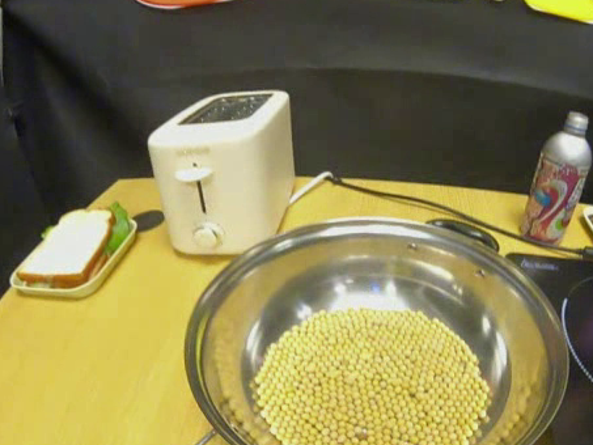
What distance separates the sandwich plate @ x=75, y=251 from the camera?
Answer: 44.0cm
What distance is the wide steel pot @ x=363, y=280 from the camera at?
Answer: 35.5cm
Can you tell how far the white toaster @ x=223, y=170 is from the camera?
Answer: 40.5cm
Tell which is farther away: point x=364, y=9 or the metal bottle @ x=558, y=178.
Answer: point x=364, y=9
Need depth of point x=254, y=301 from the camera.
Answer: 32.8cm
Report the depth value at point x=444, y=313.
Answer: 32.6cm
